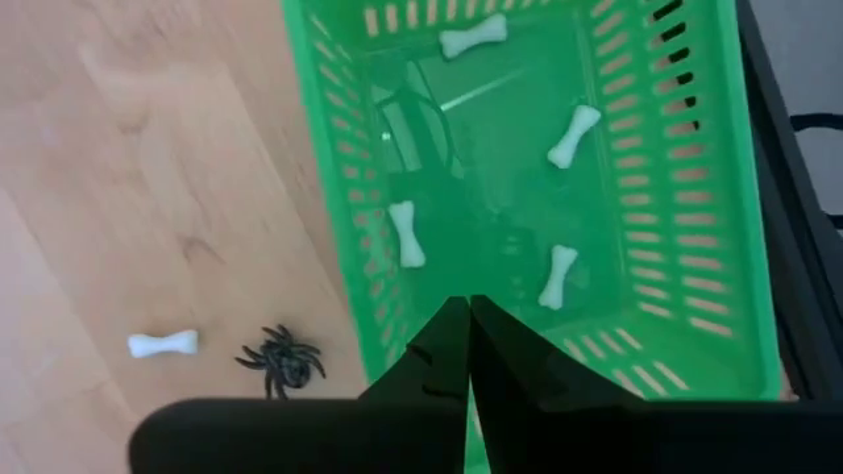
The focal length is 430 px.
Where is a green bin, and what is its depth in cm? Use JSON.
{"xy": [437, 129], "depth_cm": 17.5}
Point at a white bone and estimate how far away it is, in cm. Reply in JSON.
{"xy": [490, 30], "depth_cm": 17.1}
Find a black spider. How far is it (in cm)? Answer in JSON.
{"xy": [285, 357], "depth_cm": 17.7}
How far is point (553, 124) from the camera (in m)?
0.178
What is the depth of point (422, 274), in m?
0.178
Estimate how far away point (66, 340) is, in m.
0.175
